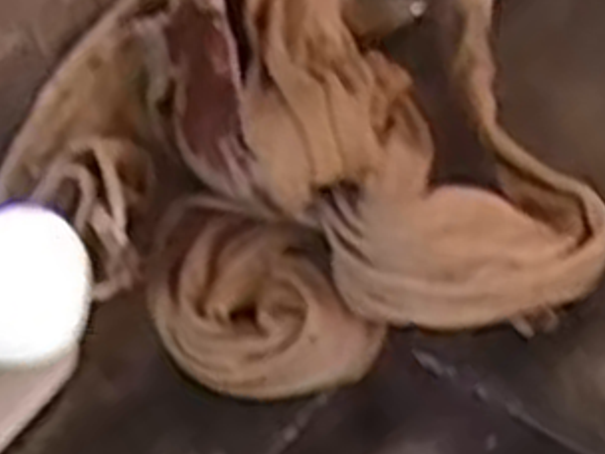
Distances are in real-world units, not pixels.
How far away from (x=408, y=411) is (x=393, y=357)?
0.086 feet

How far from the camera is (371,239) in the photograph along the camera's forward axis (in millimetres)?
582

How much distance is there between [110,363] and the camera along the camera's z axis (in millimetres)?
636

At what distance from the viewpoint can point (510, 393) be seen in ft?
2.061

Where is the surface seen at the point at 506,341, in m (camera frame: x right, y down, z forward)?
(0.087, 0.049, 0.640)

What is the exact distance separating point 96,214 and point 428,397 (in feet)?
0.541

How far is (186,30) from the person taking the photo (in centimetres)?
62.2

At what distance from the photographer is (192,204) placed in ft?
2.106

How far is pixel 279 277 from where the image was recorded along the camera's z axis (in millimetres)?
615

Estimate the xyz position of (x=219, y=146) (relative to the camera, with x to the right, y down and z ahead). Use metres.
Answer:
(-0.033, -0.032, 0.603)

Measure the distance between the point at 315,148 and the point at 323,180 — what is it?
0.042 feet

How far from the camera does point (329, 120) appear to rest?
568 mm

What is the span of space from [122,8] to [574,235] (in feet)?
0.684

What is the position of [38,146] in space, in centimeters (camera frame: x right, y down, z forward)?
(-10.7, -3.2, 61.3)

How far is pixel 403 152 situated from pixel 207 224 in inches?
3.73

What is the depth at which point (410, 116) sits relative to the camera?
0.705m

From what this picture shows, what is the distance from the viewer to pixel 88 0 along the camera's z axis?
61.4cm

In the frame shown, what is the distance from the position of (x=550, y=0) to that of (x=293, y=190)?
0.924 ft
